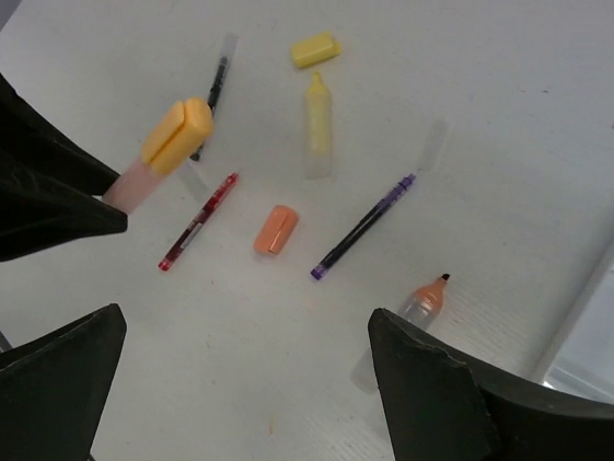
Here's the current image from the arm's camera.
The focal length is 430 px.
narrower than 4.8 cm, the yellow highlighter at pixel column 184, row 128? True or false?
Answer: true
